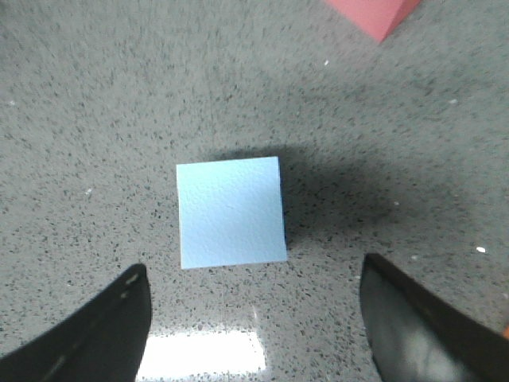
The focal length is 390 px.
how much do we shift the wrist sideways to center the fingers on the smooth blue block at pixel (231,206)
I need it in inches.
Left: 0.6 inches
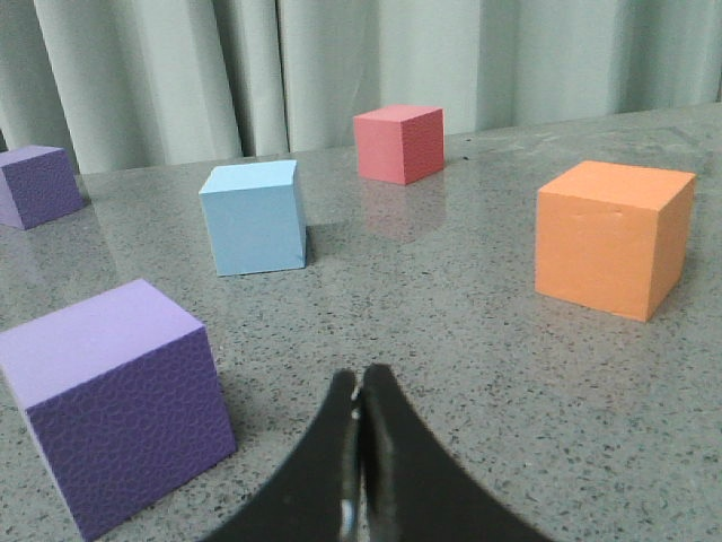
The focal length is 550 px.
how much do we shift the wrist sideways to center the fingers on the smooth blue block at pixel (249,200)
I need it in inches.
Left: 2.9 inches
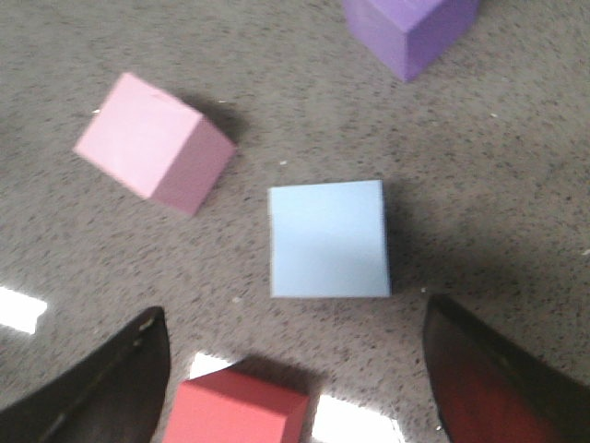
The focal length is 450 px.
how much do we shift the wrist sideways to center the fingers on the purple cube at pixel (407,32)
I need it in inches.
Right: 2.3 inches
